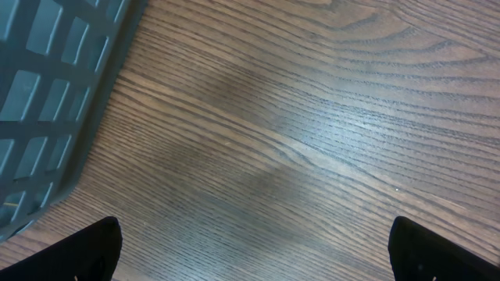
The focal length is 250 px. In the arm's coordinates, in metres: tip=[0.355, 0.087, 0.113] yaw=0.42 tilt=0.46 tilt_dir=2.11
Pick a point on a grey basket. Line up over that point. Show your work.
Grey basket: at (66, 36)
Spot straight below the gripper: (258, 181)
Gap right in the picture ≈ -0.102 m
Gap up in the picture ≈ 0.090 m
Picture right, in the arm's axes = (cos(yaw), sin(yaw)) = (cos(0.42), sin(0.42)) = (0.913, 0.408)
Picture up, in the arm's axes = (-sin(yaw), cos(yaw)) = (-0.408, 0.913)
Move = gap right · picture right + gap up · picture up = -0.102 · (0.913, 0.408) + 0.090 · (-0.408, 0.913) = (-0.130, 0.041) m
Target = tip + move = (0.355, 0.087) + (-0.130, 0.041) = (0.225, 0.128) m
Distance to move = √((-0.130)² + 0.041²) = 0.136 m
Lined up already (within 0.02 m)? 0.136 ≥ 0.02, so no
